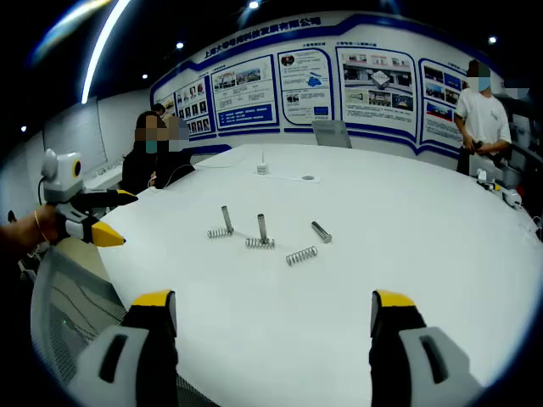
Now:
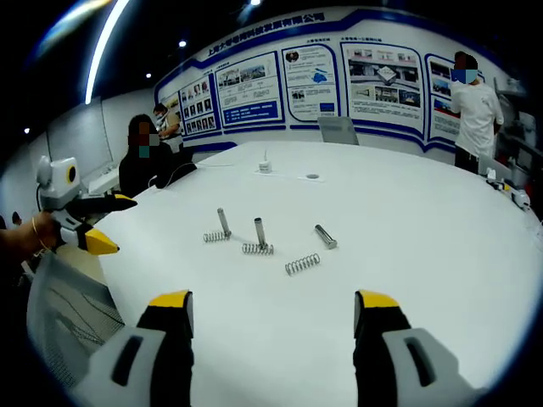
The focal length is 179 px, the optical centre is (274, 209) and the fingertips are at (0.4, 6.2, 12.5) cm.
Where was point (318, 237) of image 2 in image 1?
[314, 232]
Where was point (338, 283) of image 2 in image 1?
[335, 276]
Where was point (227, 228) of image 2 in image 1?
[230, 225]
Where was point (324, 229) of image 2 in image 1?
[320, 226]
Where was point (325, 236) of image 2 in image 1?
[321, 232]
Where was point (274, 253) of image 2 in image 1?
[275, 247]
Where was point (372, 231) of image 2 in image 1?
[364, 227]
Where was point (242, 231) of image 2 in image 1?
[244, 228]
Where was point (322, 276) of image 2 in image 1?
[320, 268]
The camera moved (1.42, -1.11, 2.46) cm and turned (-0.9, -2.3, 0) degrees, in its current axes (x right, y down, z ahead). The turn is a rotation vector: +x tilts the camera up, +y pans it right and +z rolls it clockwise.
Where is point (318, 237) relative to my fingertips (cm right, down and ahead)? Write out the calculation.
Same point in image 1: (314, 232)
Lens distortion: small
Without the rotation = (314, 232) rotated by (0.9, 2.3, 0) degrees = (322, 229)
Parallax in y = 229 - 237 = -8 px, too small to triangulate
Depth by eye ≈ 31.0 cm
Right of the camera ≈ 7.8 cm
Down from the camera ≈ 5.1 cm
From the fingertips = (right, down, depth) - fingertips = (7.8, 5.1, 31.0) - (0.4, 6.2, 12.5) = (7.4, -1.1, 18.5) cm
If I closed now, would that point be between the fingertips? no
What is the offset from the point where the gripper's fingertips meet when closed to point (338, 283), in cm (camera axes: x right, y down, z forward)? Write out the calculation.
Same point in image 1: (335, 276)
Lens distortion: too large to triangulate
Depth by eye ≈ 22.3 cm
Right of the camera ≈ 8.8 cm
Down from the camera ≈ 10.3 cm
From the fingertips = (right, down, depth) - fingertips = (8.8, 10.3, 22.3) - (0.4, 6.2, 12.5) = (8.4, 4.1, 9.8) cm
If I closed now, would that point be between the fingertips? no
